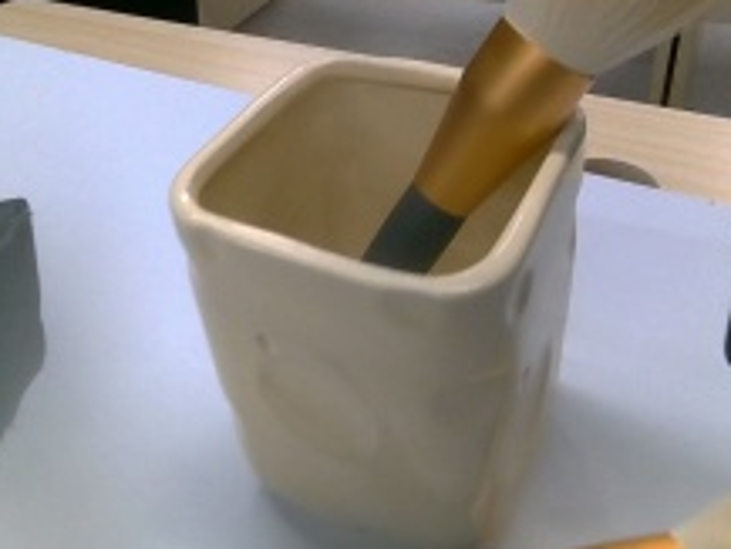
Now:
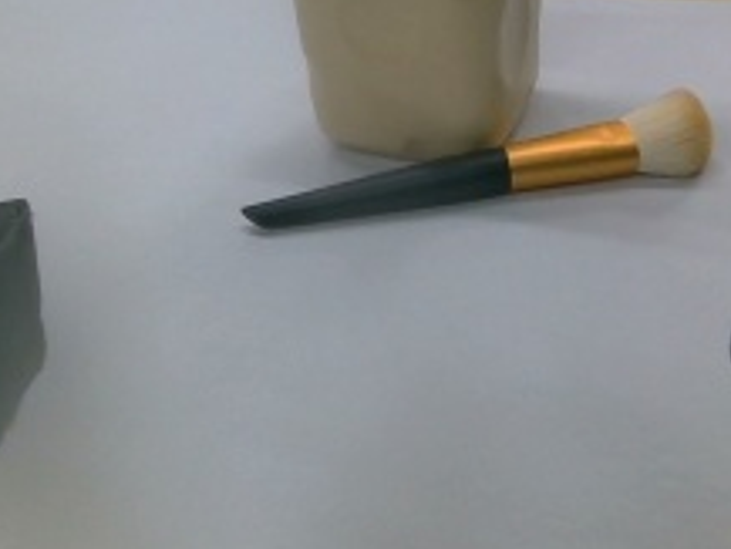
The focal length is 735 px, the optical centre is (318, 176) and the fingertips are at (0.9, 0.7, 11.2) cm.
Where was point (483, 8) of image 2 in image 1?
[477, 437]
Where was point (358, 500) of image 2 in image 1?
out of view
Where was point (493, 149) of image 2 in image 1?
out of view
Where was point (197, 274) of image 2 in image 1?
out of view
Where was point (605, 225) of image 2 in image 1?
out of view
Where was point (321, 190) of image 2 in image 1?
out of view
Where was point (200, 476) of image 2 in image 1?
out of view
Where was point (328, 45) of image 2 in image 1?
[250, 401]
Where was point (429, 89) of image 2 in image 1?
[398, 506]
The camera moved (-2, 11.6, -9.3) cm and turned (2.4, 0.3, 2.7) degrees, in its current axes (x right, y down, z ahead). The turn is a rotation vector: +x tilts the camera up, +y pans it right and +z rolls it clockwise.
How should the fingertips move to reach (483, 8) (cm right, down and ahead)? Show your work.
Same point in image 1: (477, 437)
Lens distortion: small
With the camera's turn undone = (477, 437) rotated by (-2.4, -0.3, -2.7) degrees = (488, 464)
Parallax in y = 464 - 8 = 456 px
Pixels from centre = 464 - 176 = 288 px
Depth = (focal length × move down - pixels from centre × move ahead) / parallax = (735 × 11.6 - 288 × (-9.3)) / 456 = (8526 - (-2678.4)) / 456 = 11204.4 / 456 = 24.6 cm
Right of the camera = (x - centre x) × depth / focal length = (483 - 318) × 24.6 / 735 = 5.5 cm
Down from the camera = (y - centre y) × depth / focal length = (8 - 176) × 24.6 / 735 = -5.6 cm
Offset = (right, down, depth) - fingertips = (5.5, -5.6, 24.6) - (0.9, 0.7, 11.2) = (4.6, -6.3, 13.4) cm
If I closed now, would that point be between the fingertips? no
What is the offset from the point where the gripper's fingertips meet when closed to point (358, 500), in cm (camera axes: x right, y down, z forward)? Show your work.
Same point in image 1: out of view, so can't triangulate
Estimated depth ≈ 17.8 cm
Right of the camera = (x - centre x) × depth / focal length = (358 - 318) × 17.8 / 735 = 1.0 cm
Down from the camera = (y - centre y) × depth / focal length = (500 - 176) × 17.8 / 735 = 7.8 cm
Offset = (right, down, depth) - fingertips = (1.0, 7.8, 17.8) - (0.9, 0.7, 11.2) = (0.1, 7.1, 6.6) cm
If I closed now, would that point be between the fingertips? no
